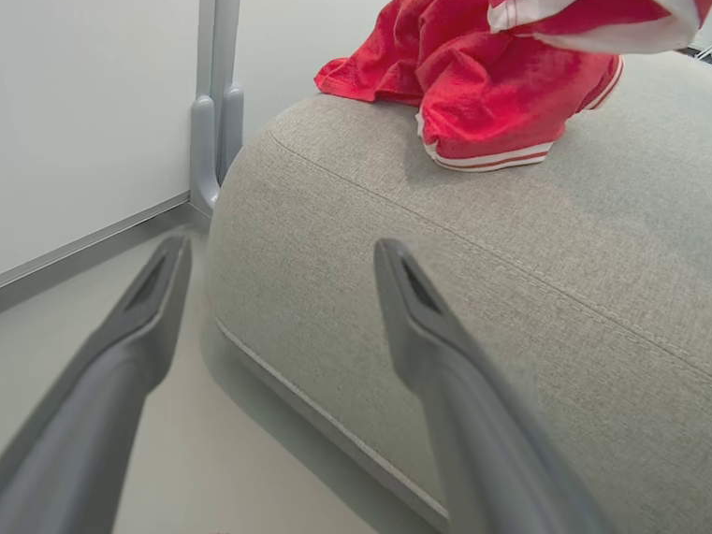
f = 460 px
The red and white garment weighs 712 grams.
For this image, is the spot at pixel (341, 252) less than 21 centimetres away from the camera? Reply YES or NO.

NO

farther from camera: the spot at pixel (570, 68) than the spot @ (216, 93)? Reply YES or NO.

NO

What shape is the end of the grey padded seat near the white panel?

The end of the seat is rounded.

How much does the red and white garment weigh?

The red and white garment weighs 712 grams.

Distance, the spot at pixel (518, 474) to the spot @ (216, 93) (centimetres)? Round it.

69 centimetres

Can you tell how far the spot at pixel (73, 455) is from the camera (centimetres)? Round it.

6 centimetres

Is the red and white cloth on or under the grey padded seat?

On

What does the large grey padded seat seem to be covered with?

It seems to be covered with woven fabric.

